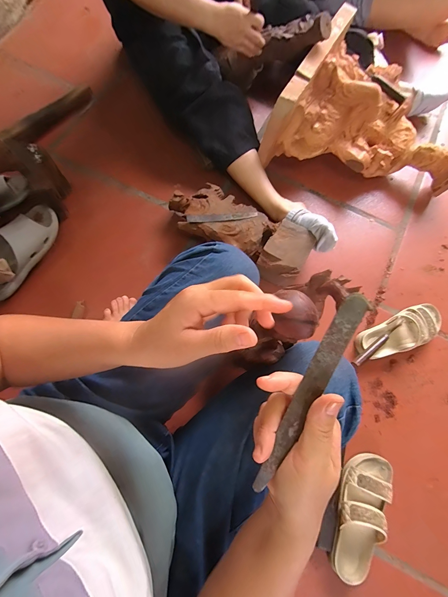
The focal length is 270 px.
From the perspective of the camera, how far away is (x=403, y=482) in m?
0.588

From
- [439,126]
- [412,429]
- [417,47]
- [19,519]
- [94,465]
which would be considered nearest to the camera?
[19,519]

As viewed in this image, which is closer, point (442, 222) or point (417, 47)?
point (442, 222)

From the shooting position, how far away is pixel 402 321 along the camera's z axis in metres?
0.664

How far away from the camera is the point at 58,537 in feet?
0.638

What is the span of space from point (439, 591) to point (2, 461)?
81.1 centimetres

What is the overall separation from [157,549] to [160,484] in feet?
0.194

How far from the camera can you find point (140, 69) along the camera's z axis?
745 millimetres

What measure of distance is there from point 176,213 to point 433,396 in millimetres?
792

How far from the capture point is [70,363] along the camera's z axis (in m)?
0.284

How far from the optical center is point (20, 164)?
570 mm

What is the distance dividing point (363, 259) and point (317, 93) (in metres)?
0.448

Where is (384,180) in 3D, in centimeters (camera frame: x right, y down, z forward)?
(49.1, -36.1, 81.9)

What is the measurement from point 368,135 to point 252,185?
356 millimetres

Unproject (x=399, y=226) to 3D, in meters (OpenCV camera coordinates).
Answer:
(0.511, -0.211, 0.784)

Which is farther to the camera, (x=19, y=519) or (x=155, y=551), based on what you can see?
(x=155, y=551)

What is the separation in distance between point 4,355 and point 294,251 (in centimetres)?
56.0

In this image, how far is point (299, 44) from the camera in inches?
34.51

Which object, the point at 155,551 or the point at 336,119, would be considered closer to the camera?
the point at 155,551

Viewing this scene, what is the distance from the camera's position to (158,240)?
0.736 m

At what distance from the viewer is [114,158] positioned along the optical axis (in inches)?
31.24

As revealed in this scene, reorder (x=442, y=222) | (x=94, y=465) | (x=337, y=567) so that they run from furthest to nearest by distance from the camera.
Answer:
(x=442, y=222)
(x=337, y=567)
(x=94, y=465)

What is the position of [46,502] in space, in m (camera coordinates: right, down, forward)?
(-0.134, 0.154, 0.203)
